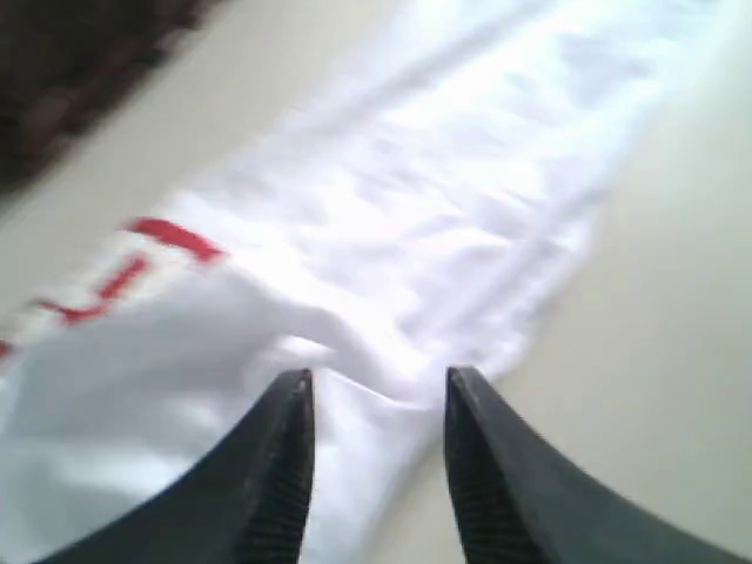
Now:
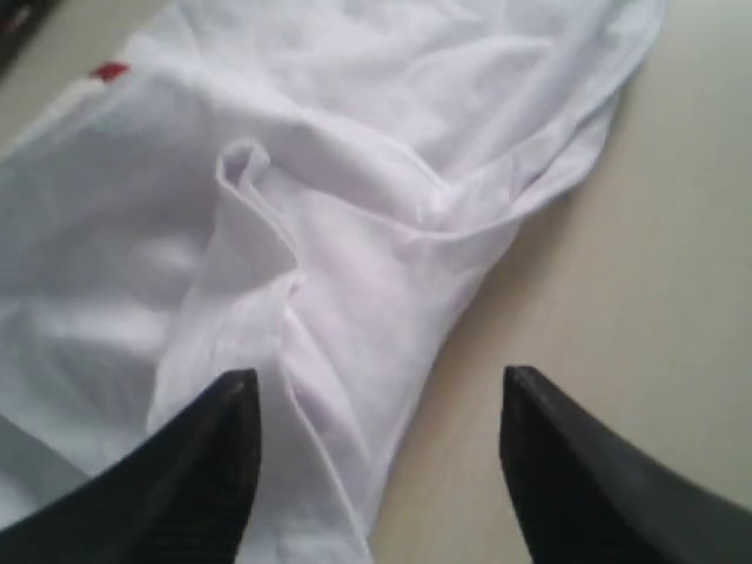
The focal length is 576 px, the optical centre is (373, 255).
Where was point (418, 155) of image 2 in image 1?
[398, 327]
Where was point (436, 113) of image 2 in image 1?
[415, 296]
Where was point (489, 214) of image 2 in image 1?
hidden
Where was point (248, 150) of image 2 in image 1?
[277, 327]
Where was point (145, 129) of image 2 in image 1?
[198, 305]
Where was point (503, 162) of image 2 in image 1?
[464, 345]
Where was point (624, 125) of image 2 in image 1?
[548, 318]
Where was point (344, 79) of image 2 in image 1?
[346, 259]
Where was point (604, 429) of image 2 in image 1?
on the gripper
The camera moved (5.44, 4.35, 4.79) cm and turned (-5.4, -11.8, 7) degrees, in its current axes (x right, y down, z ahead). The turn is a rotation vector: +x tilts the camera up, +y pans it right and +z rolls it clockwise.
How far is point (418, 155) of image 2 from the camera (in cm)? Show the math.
In image 1: (398, 327)
Lens distortion: small
With the camera's turn undone = (398, 327) rotated by (5.4, 11.8, -7) degrees = (524, 263)
Disparity in y = 263 − 155 = 108 px
Pixels from centre = 263 − 255 = 8 px
Depth = (focal length × move down − pixels from centre × move ahead) ÷ disparity = (576 × 4.35 − 8 × 4.79) ÷ 108 = (2505.6 − 38.32) ÷ 108 = 2467.28 ÷ 108 = 22.8 cm
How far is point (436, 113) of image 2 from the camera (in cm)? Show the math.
In image 1: (415, 296)
Lens distortion: small
With the camera's turn undone = (415, 296) rotated by (5.4, 11.8, -7) degrees = (539, 229)
Disparity in y = 229 − 113 = 116 px
Pixels from centre = 229 − 255 = -26 px
Depth = (focal length × move down − pixels from centre × move ahead) ÷ disparity = (576 × 4.35 − (-26) × 4.79) ÷ 116 = (2505.6 − (-124.54)) ÷ 116 = 2630.14 ÷ 116 = 22.7 cm
